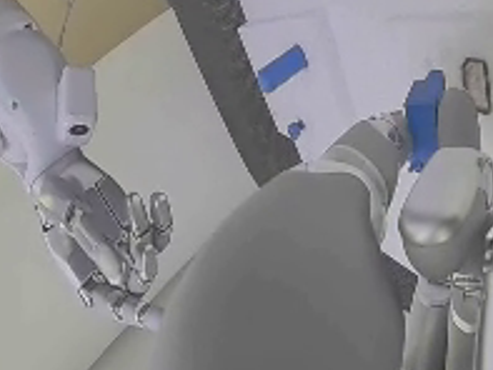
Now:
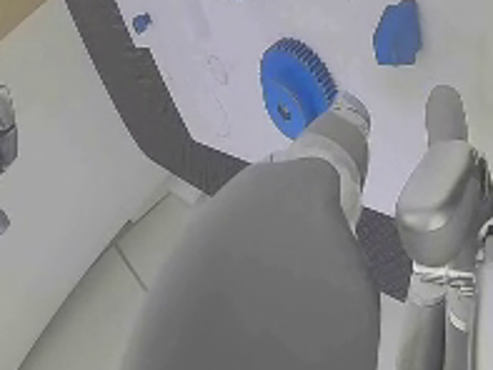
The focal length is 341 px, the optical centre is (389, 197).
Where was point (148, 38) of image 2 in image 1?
[298, 137]
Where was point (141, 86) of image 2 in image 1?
[273, 150]
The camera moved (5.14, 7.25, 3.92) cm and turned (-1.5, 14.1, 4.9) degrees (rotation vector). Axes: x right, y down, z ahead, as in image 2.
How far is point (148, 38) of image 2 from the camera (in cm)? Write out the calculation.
Match in image 1: (298, 137)
Lens distortion: too large to triangulate
Depth by eye ≈ 26.1 cm
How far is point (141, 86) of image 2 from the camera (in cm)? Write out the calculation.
Match in image 1: (273, 150)
Lens distortion: too large to triangulate
Depth by eye ≈ 37.3 cm
